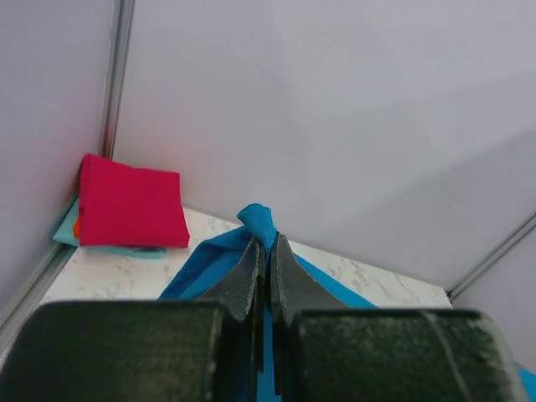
the cloth seen at 131,207 width across - 21.8cm
measured depth of the cloth seen at 131,207 - 73.3cm
